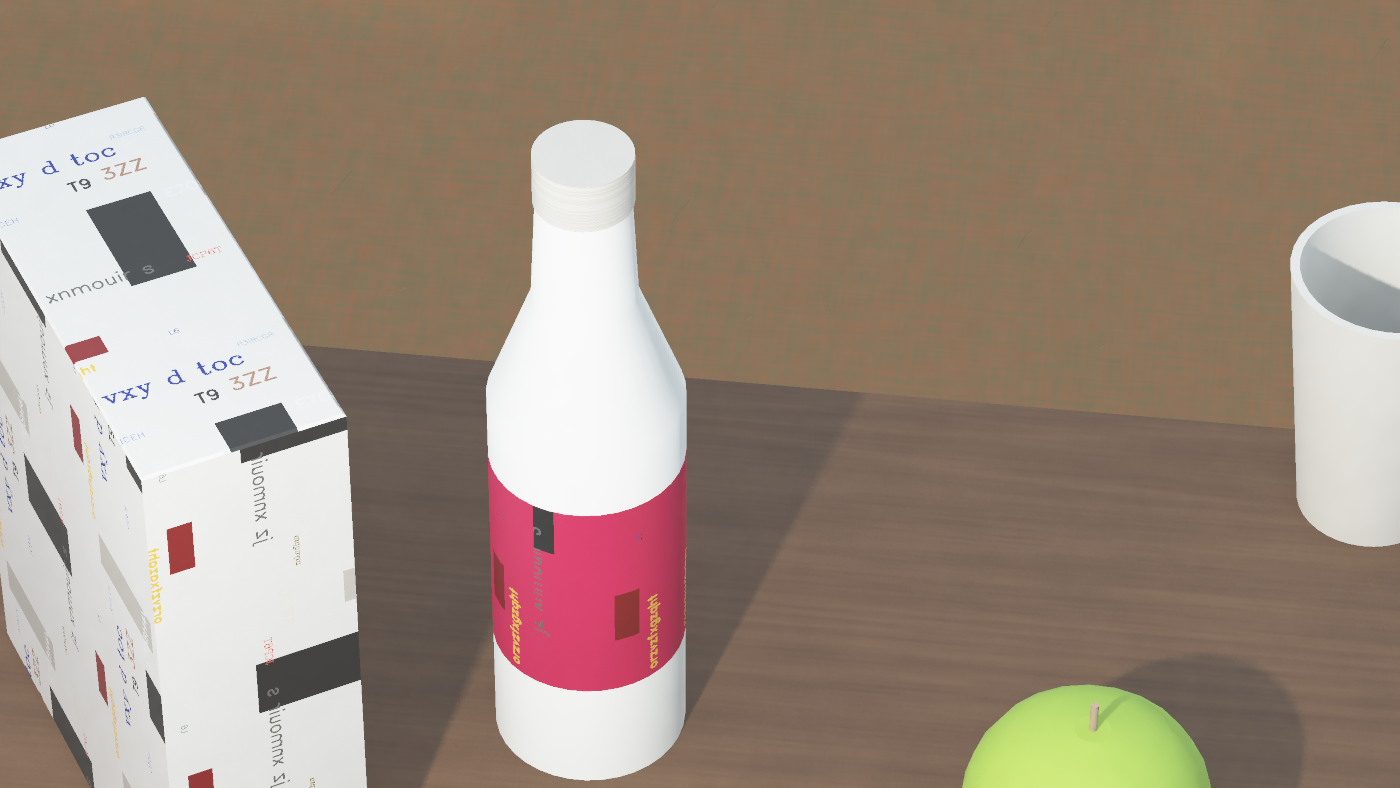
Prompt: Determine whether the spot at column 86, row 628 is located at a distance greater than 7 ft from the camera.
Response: no

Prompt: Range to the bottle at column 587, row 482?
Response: 5.2 ft

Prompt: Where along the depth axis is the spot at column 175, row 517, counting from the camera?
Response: 4.9 ft

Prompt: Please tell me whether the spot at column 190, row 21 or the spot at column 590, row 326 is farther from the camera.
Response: the spot at column 190, row 21

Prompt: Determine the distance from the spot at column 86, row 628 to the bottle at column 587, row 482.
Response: 0.5 ft

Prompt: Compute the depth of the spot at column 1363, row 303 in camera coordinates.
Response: 5.8 ft

